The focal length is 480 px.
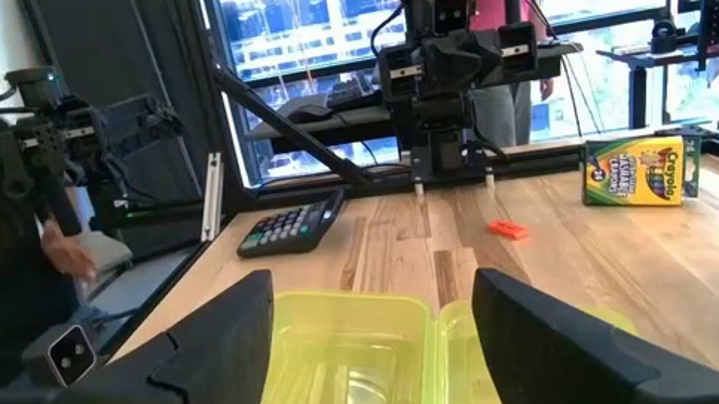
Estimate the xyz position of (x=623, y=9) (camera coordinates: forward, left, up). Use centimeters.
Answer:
(320.6, -170.7, 124.9)

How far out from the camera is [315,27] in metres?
3.325

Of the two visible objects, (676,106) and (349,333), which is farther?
(676,106)

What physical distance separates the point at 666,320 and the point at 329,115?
2.897 feet

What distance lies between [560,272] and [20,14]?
2718 mm

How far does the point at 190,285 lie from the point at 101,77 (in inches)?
94.40

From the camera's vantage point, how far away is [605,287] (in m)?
0.443

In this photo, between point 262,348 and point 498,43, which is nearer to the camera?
point 262,348

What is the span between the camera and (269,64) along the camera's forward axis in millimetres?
3442

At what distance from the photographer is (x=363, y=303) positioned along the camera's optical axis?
392 millimetres

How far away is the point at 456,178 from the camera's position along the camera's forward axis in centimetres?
75.6

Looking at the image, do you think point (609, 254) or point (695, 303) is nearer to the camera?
point (695, 303)

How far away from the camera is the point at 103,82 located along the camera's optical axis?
2516 mm

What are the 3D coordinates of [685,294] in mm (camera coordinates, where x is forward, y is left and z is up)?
(416, -274, -78)

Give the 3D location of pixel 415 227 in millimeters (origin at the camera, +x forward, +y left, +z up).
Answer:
(636, -72, -34)

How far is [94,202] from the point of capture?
832mm

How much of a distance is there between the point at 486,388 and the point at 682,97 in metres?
3.321

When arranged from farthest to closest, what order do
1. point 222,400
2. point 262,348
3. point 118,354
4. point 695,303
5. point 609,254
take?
1. point 609,254
2. point 118,354
3. point 695,303
4. point 262,348
5. point 222,400

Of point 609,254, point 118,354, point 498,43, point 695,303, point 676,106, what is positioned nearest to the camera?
point 695,303

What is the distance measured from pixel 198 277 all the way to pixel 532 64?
19.07 inches

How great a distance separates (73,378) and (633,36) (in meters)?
3.698

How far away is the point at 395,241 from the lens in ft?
1.988

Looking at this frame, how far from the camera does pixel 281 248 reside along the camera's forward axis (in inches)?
24.15
